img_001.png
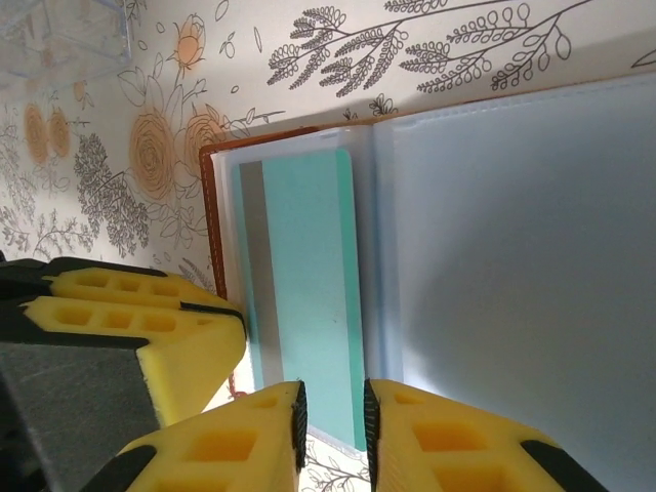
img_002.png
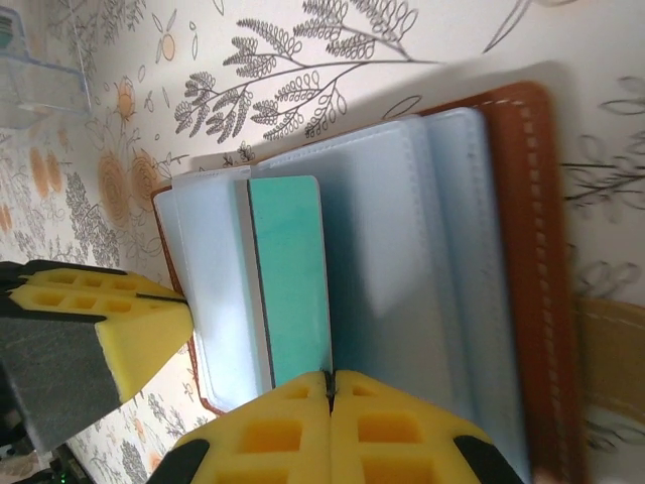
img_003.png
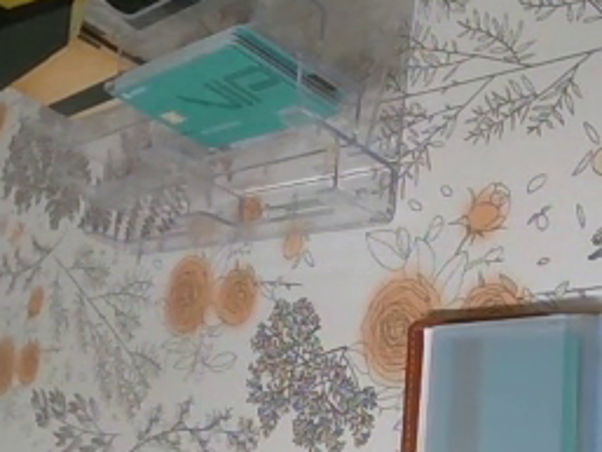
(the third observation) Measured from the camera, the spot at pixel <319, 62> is 34.4 cm away.
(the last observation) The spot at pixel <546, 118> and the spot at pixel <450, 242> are 5.5 cm apart.
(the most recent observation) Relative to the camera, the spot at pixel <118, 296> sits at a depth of 50.8 cm.
